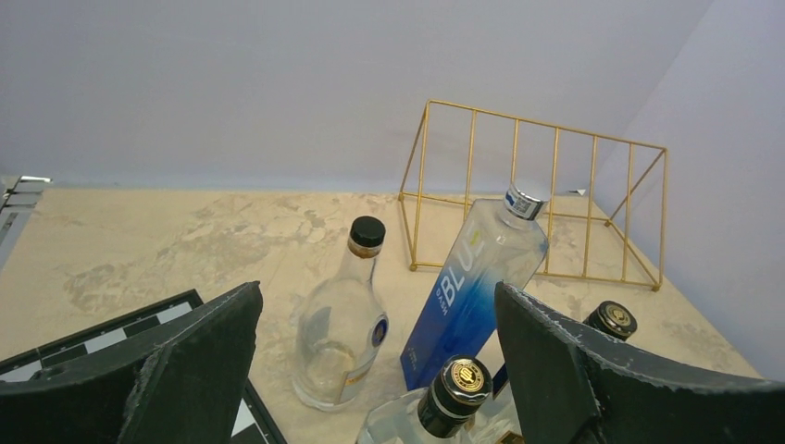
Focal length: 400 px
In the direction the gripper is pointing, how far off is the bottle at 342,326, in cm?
9.3 cm forward.
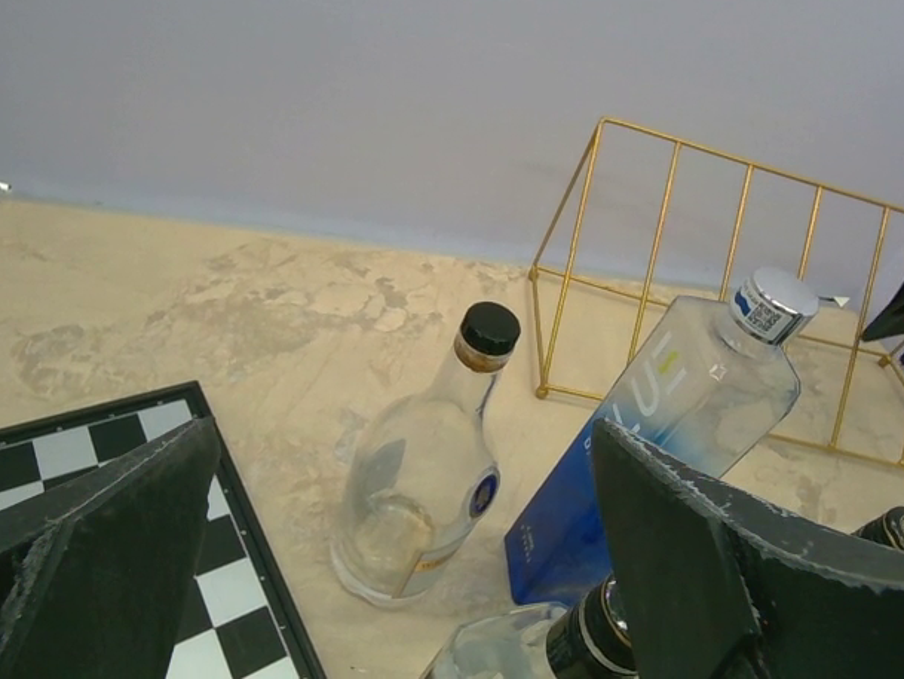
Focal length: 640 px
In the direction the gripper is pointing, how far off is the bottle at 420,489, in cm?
9.1 cm forward.
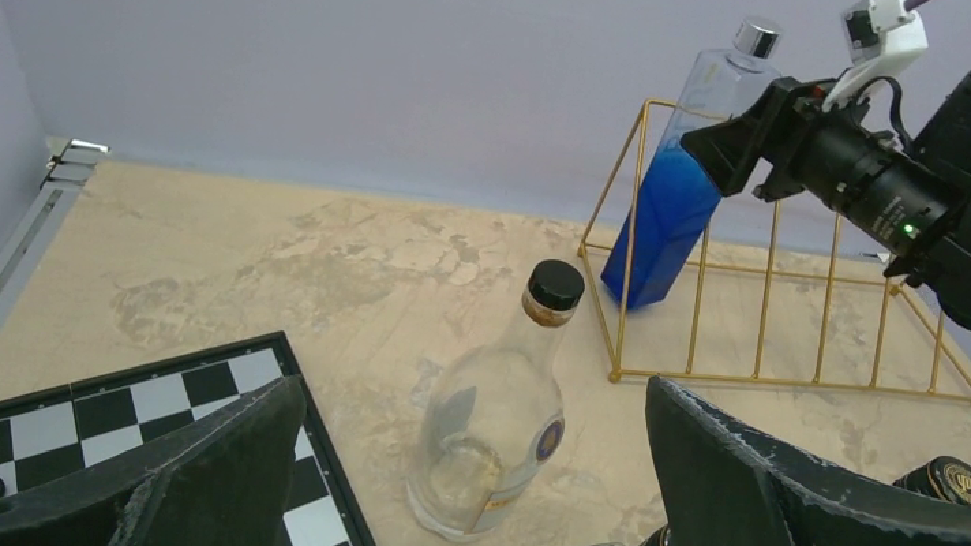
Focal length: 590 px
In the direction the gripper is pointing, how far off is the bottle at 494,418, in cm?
9.7 cm forward.
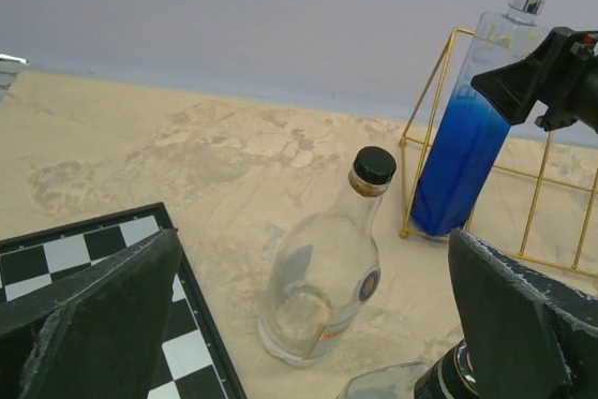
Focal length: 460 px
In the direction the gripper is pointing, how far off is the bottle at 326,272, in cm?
9.5 cm forward.
